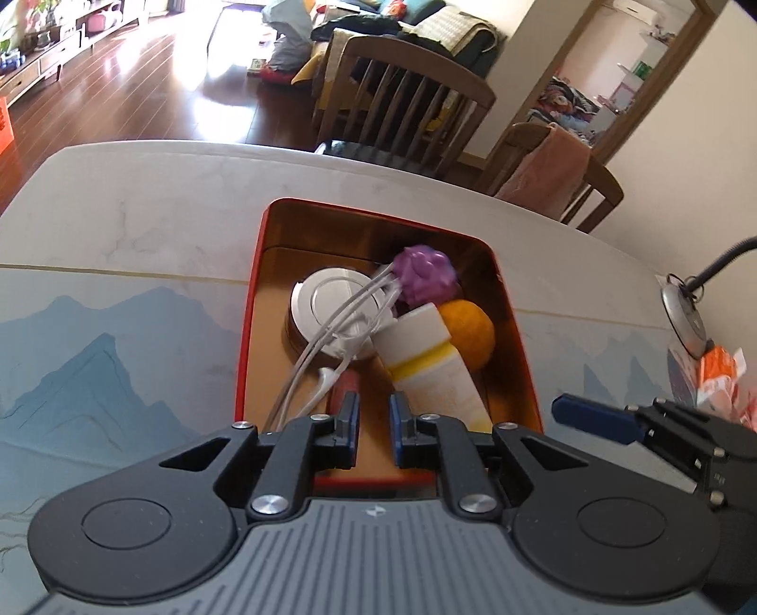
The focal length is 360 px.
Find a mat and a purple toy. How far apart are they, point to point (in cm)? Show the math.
Mat: pixel (95, 360), depth ≈ 18.3 cm
Purple toy: pixel (424, 277), depth ≈ 24.9 cm
Difference in the image plane ≈ 23.1 cm
Depth difference = 24.9 - 18.3 = 6.6 cm
Distance = sqrt(difference in the image plane^2 + depth difference^2) = sqrt(23.1^2 + 6.6^2) = 24.0 cm
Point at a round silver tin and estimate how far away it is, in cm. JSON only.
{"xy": [327, 298], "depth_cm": 23.7}
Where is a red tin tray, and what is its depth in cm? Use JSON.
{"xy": [246, 331], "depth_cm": 17.1}
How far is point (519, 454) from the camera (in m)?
0.077
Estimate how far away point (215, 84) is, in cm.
176.7
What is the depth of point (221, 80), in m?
1.816
